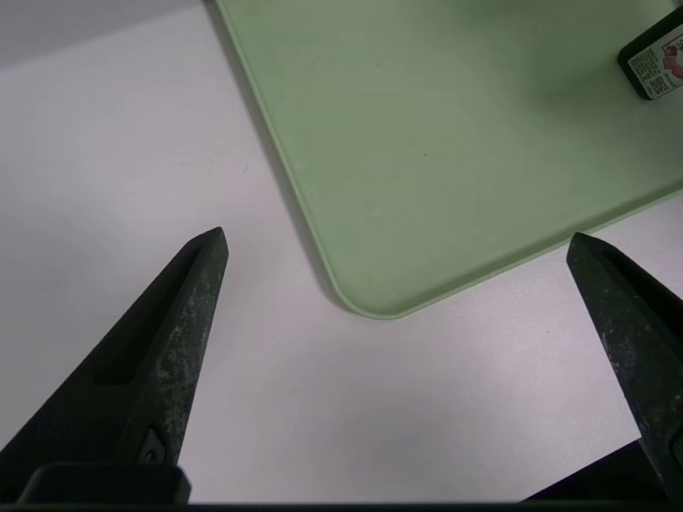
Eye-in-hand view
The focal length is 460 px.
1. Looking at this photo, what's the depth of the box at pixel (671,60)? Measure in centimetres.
27.1 centimetres.
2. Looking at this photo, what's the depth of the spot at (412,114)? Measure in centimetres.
29.2 centimetres.
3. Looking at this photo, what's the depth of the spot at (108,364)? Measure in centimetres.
8.0 centimetres.
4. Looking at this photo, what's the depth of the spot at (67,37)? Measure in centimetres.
27.8 centimetres.
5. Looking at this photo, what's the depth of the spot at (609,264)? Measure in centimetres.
10.3 centimetres.
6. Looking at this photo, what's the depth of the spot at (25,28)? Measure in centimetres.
27.6 centimetres.
